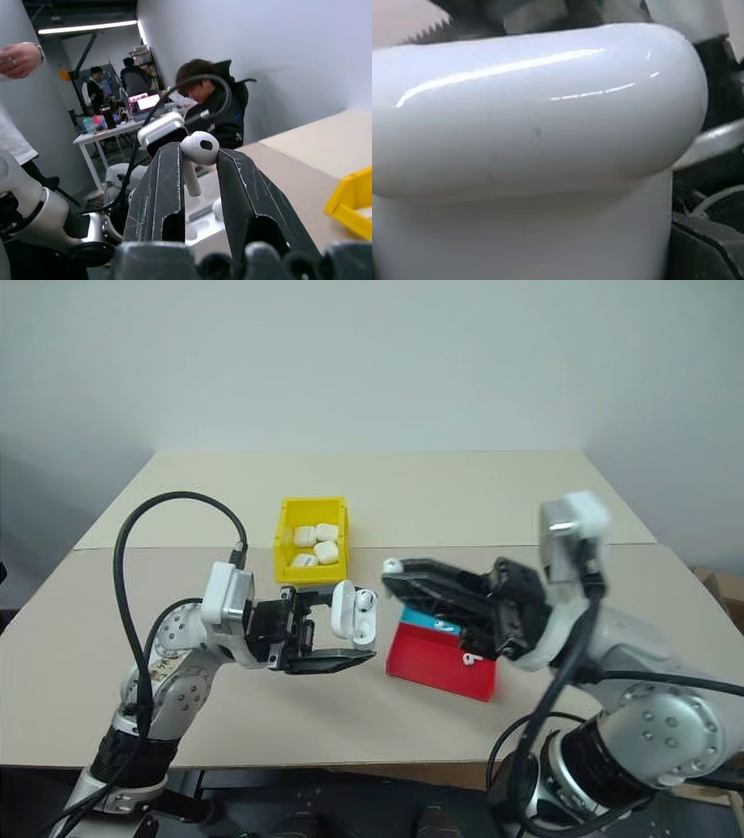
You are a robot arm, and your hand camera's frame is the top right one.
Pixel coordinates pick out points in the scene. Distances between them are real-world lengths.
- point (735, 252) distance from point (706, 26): 22.5 centimetres
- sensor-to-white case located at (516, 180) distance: 7.4 centimetres
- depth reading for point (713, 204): 28.8 centimetres
